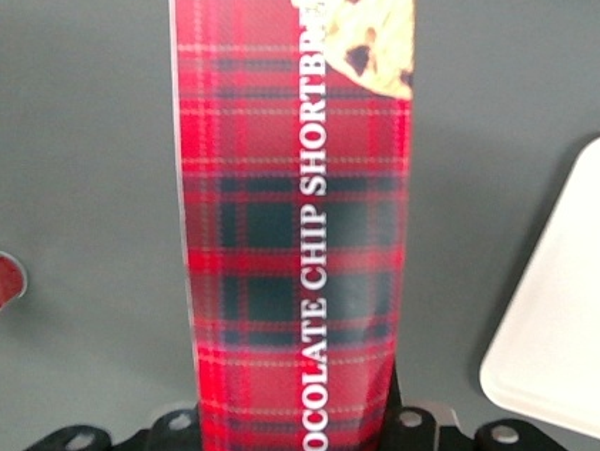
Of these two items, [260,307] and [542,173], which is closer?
[260,307]

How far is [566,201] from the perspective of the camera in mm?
436

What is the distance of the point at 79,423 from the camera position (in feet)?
1.878

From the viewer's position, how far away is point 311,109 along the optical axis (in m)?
0.088

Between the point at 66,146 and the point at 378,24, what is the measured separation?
0.448 meters

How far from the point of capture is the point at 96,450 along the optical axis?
0.374 feet

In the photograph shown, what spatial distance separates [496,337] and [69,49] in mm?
430

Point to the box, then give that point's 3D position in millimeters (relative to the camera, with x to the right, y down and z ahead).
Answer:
(291, 196), at (-1, -5, 91)

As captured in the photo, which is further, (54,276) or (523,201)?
(54,276)

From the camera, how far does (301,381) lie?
0.099 meters

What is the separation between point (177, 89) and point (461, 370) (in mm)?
474

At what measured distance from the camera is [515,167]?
43.6 centimetres

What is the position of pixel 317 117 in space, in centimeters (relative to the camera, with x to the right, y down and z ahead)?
(0.3, -1.7, 8.8)

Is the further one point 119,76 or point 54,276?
point 54,276

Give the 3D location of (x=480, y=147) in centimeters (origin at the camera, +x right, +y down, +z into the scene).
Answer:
(14.7, -6.3, 43.5)

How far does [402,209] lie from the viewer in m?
0.093

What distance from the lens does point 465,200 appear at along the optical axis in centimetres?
45.1

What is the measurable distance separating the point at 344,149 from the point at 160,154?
404 millimetres
